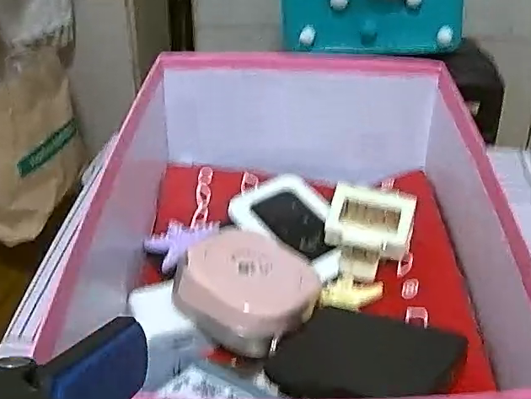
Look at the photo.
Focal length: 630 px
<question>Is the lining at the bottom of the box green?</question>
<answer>No, the lining is red.</answer>
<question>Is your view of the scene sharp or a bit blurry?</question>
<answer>The view is a bit blurry, with soft detail.</answer>
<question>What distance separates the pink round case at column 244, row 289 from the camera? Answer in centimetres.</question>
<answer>32.8 cm</answer>
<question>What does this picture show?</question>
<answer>An open box with pink edges holds several small items, including a pink rounded case, a flat black item and a white item with a dark panel, on a red patterned lining.</answer>
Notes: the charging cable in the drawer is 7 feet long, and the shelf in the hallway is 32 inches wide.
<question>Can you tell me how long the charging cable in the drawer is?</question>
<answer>The charging cable in the drawer is 7 feet long.</answer>
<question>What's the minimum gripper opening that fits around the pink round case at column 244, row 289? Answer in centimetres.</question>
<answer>7.6 cm</answer>
